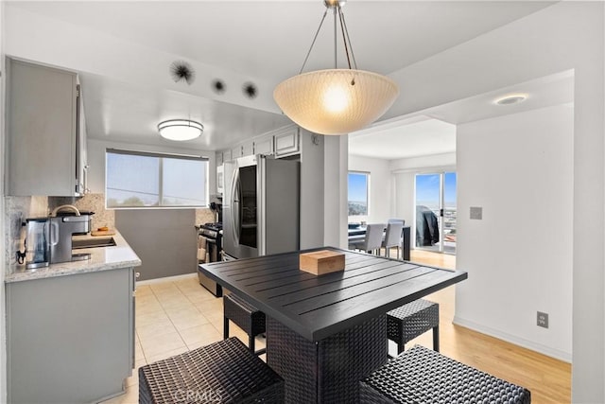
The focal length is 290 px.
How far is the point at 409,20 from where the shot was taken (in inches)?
70.9

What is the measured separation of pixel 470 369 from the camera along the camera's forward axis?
4.02 ft

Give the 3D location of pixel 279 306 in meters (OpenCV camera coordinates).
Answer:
(-0.09, 0.40, 1.13)

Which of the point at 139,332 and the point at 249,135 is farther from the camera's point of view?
the point at 249,135

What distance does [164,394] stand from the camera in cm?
105

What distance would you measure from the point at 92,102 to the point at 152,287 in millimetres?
2765

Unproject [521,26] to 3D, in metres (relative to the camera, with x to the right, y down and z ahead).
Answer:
(1.32, -1.06, 1.76)

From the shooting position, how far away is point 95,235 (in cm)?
368

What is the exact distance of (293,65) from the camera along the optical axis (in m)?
2.38

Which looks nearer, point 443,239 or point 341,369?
point 341,369

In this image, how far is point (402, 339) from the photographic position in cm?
177

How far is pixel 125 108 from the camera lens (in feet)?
9.02

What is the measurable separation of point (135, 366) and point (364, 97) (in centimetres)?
259

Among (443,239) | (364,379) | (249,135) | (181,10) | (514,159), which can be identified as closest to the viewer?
(364,379)

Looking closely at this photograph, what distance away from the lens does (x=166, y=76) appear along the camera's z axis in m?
2.20

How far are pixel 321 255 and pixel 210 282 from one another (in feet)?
9.36

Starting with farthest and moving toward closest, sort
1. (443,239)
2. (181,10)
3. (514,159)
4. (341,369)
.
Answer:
(443,239) → (514,159) → (181,10) → (341,369)

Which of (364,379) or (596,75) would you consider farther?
(596,75)

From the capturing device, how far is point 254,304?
120 centimetres

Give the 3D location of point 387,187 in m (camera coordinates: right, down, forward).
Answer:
(2.26, -0.38, 7.78)

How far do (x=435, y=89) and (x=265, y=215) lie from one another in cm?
182

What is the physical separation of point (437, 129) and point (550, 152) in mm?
2095

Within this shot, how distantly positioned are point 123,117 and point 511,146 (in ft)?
12.6
